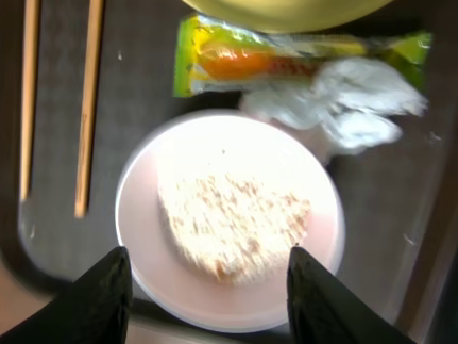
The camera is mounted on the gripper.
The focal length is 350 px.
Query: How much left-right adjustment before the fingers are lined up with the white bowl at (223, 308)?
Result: About 1 centimeter to the right, I think.
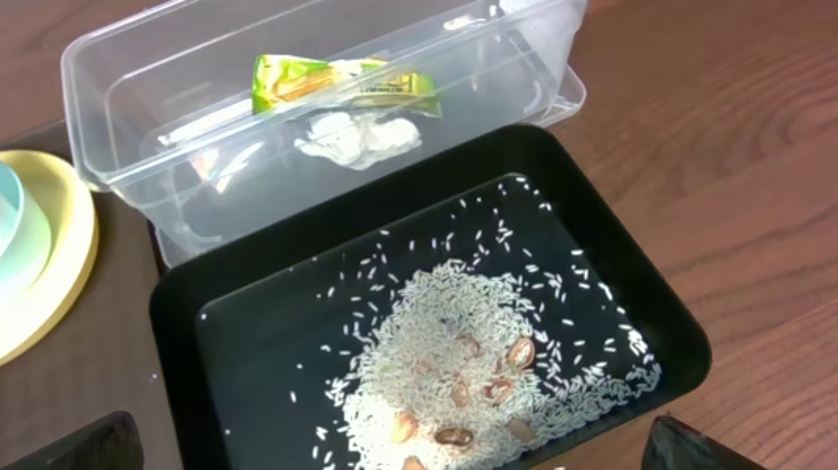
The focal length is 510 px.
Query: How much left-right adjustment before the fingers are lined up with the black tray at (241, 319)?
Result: About 9 centimeters to the left, I think.
